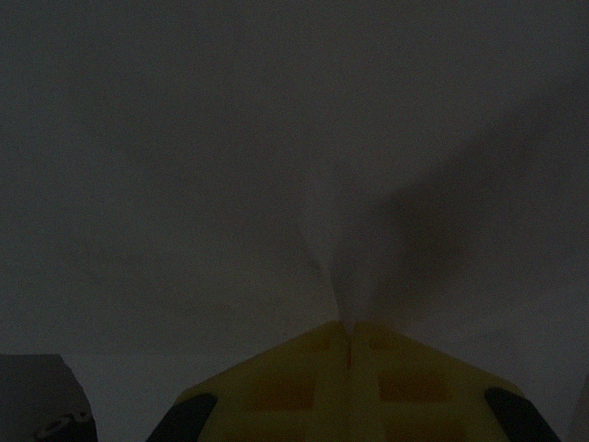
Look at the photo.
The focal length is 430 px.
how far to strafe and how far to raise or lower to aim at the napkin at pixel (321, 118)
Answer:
Left: 0.4 inches; up: 0.9 inches.
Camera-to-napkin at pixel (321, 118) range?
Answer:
6.6 inches.
